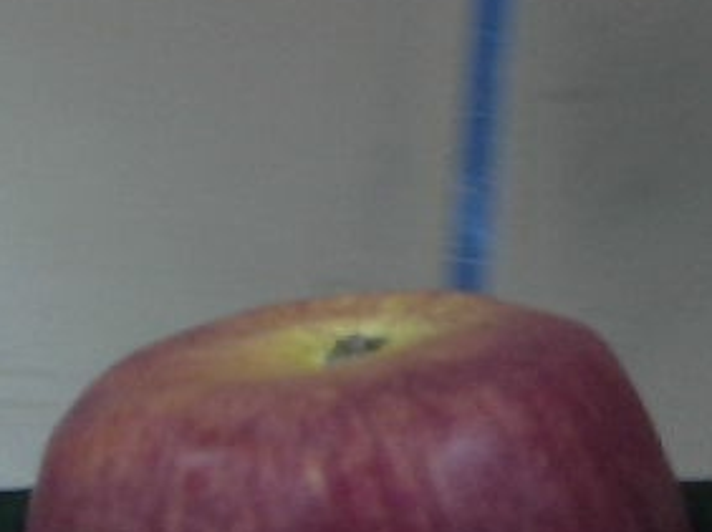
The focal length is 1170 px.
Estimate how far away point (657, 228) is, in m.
0.293
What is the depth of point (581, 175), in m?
0.294
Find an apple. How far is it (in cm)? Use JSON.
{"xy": [382, 500], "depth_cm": 12.5}
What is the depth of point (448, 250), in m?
0.297
